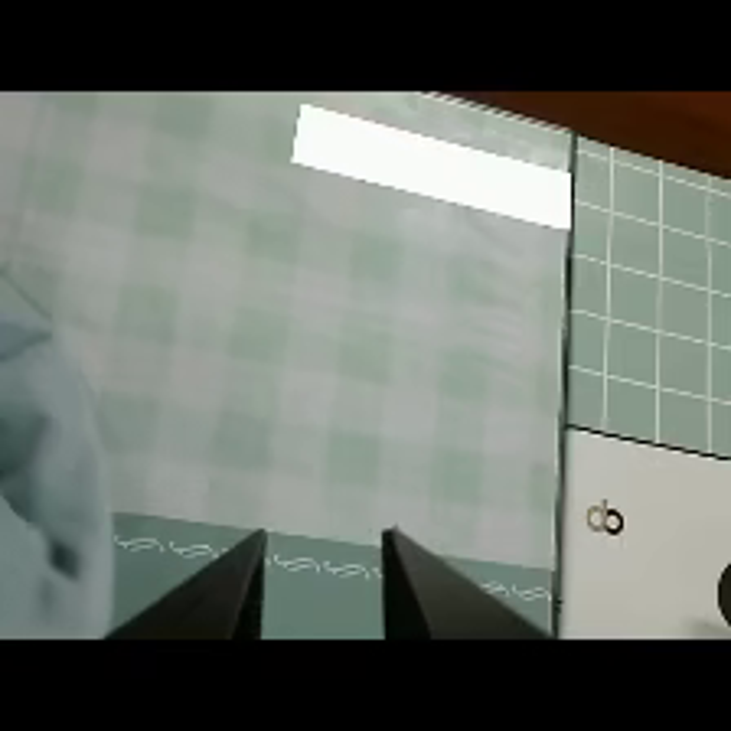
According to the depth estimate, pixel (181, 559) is 49.6cm from the camera.
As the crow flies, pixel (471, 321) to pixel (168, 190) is 25.2cm.
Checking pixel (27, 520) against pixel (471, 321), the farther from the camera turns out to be pixel (471, 321).
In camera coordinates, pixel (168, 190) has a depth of 54.9cm.
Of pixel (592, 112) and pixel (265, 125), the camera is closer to pixel (265, 125).
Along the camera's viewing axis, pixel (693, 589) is 59.1cm out.
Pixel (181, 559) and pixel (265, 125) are 33.6cm apart.
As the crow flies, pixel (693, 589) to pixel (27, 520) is 49.9cm.
